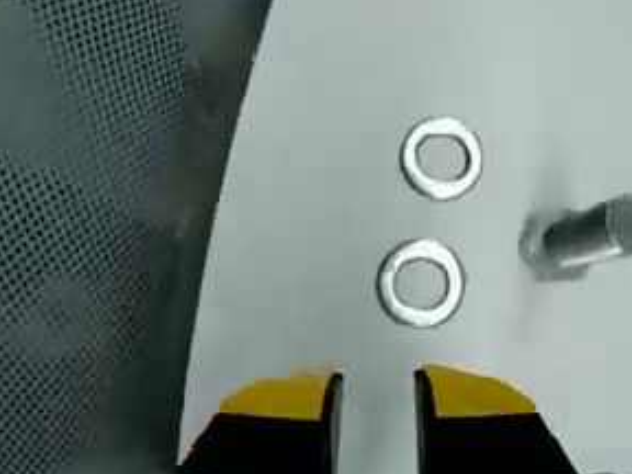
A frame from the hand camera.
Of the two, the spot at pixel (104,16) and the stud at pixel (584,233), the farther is the spot at pixel (104,16).
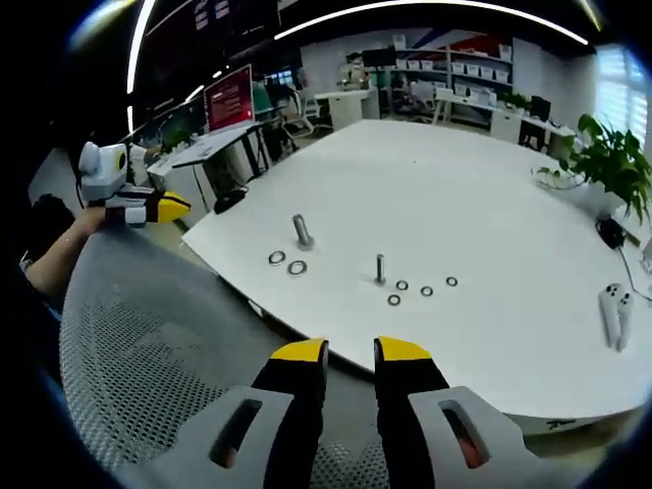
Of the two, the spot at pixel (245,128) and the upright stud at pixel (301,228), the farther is the spot at pixel (245,128).
